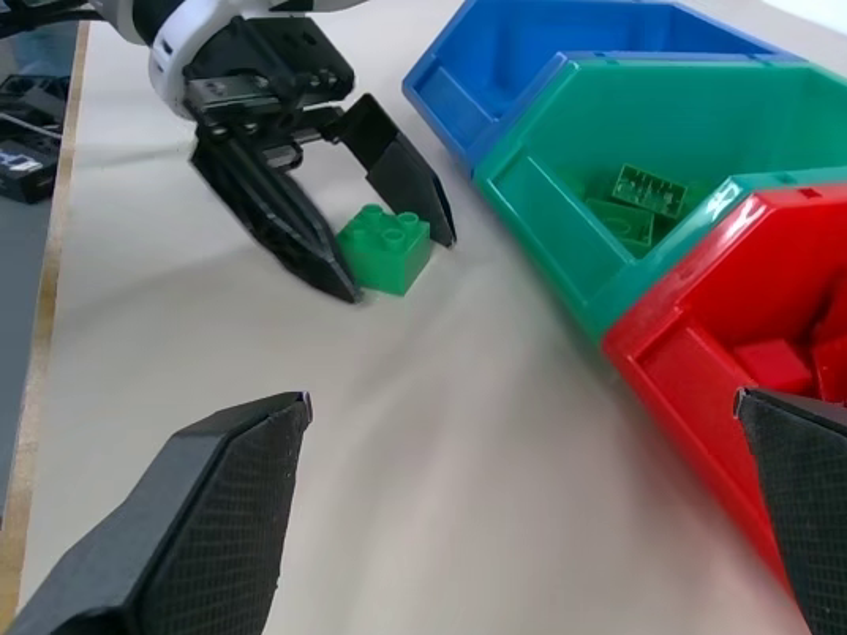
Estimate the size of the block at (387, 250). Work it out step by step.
Physical size ≈ 3.8 cm
Endpoints: (337, 238), (427, 260)
Size in the image = √((427 − 337)² + (260 − 238)²) = 93 px
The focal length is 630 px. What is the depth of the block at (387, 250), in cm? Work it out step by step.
Distance = focal length × physical size / size in the image = 630 × 3.8 / 93 = 25.7 cm
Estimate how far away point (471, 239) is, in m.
0.291
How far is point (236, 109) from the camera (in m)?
0.232
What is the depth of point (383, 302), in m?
0.248
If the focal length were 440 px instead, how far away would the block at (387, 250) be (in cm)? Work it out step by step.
Distance = focal length × physical size / size in the image = 440 × 3.8 / 93 = 18.0 cm
